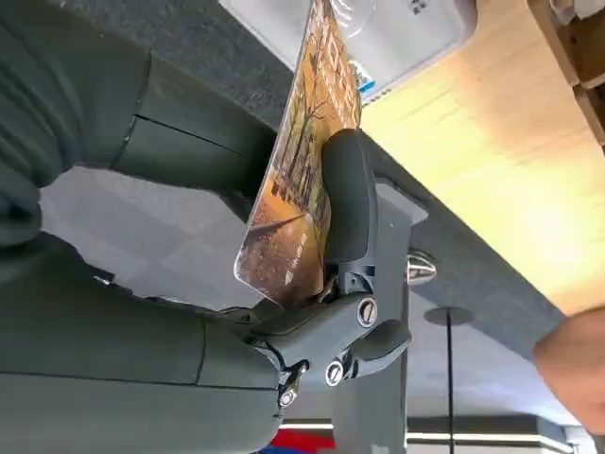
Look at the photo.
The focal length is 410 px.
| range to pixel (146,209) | 74.2 inches |
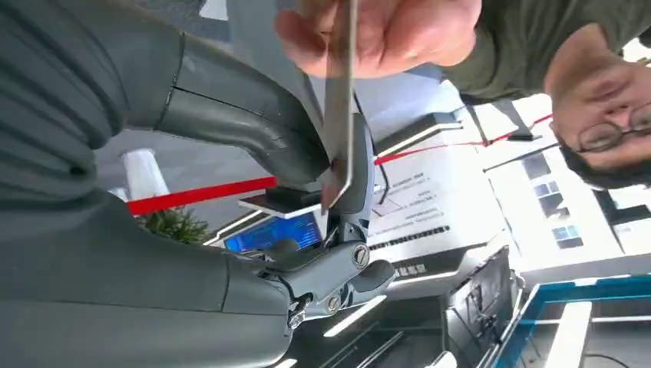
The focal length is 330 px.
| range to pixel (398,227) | 228.9 inches |
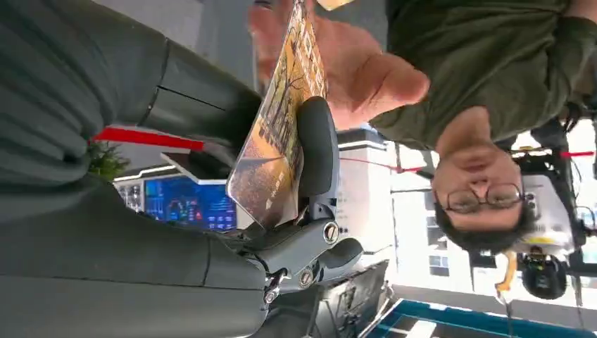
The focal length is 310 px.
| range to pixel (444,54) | 26.9 inches |
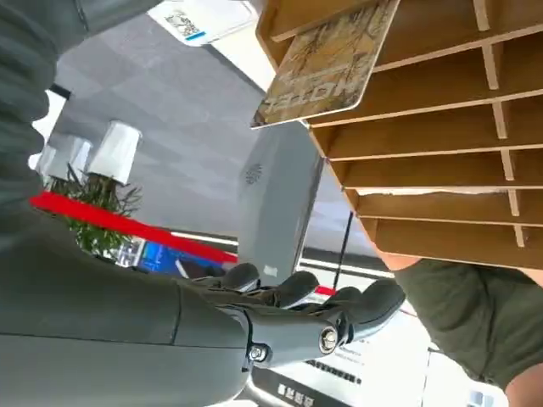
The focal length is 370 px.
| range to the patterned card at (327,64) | 5.6 inches |
